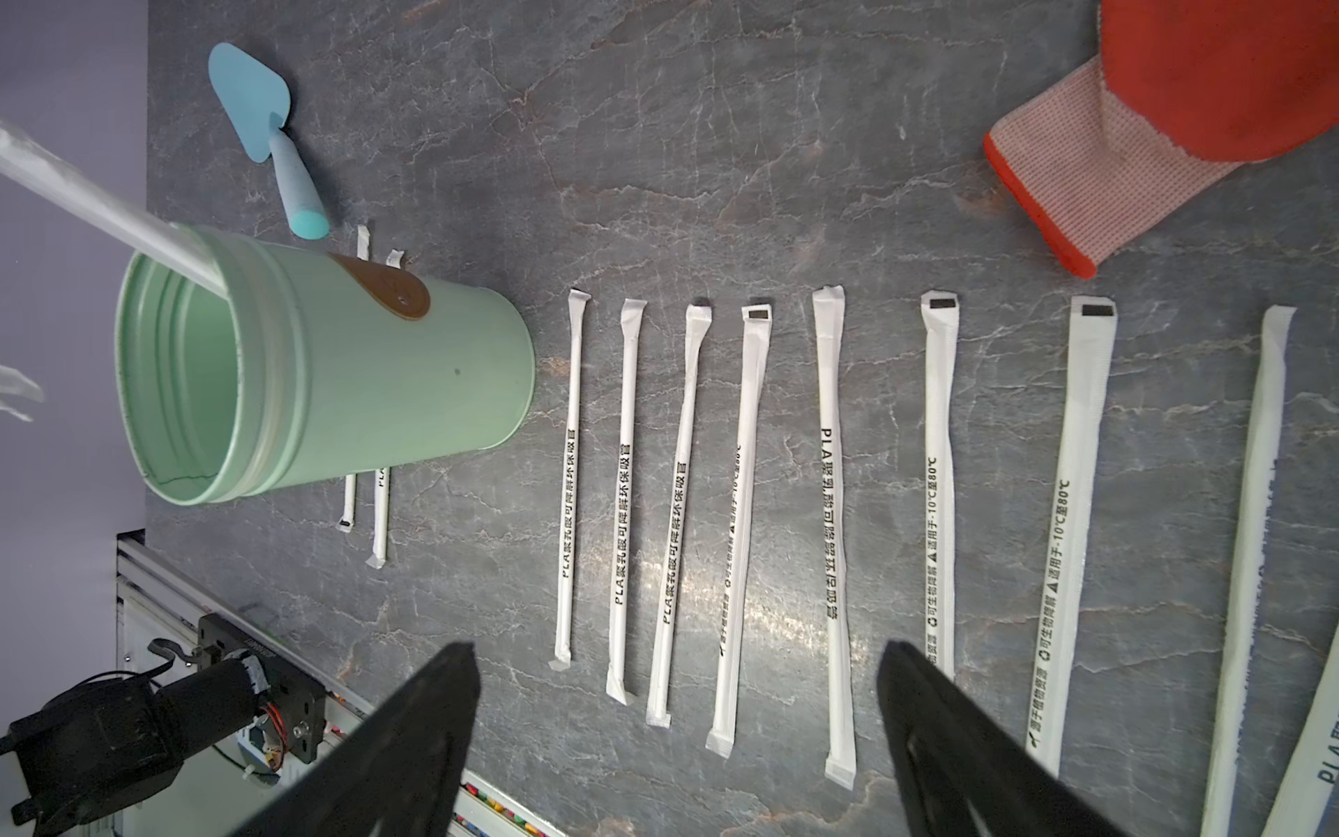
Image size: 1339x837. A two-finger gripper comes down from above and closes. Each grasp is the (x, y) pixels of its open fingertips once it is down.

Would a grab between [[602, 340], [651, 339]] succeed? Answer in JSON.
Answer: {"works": false, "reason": "slips"}

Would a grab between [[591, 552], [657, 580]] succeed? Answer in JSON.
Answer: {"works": true}

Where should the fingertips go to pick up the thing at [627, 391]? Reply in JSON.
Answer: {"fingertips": [[601, 521], [649, 529]]}

